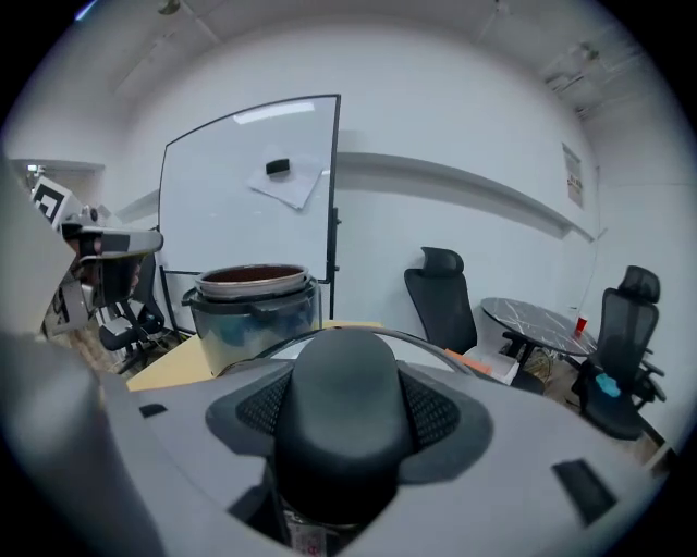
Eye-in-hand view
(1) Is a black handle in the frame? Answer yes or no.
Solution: yes
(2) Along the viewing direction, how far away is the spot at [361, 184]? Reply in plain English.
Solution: The spot at [361, 184] sits about 34.1 in away.
